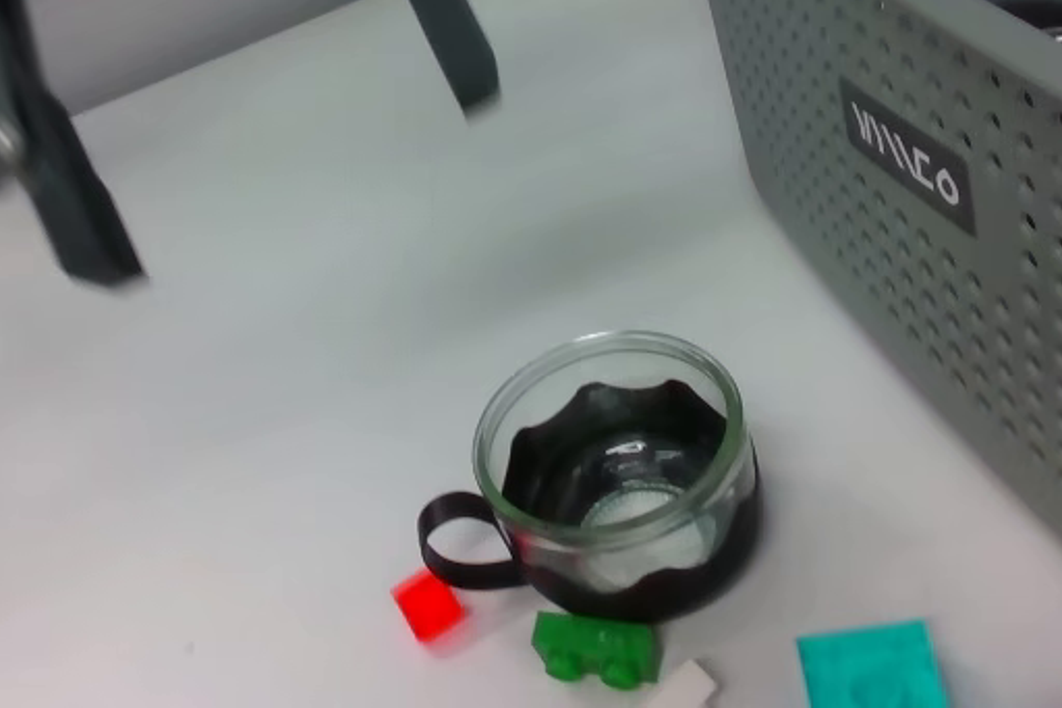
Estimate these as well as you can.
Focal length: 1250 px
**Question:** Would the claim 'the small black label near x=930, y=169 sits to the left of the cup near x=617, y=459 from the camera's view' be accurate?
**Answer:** no

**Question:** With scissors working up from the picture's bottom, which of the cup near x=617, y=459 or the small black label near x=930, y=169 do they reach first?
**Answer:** the cup

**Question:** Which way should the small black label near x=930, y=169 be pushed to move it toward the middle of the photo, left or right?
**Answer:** left

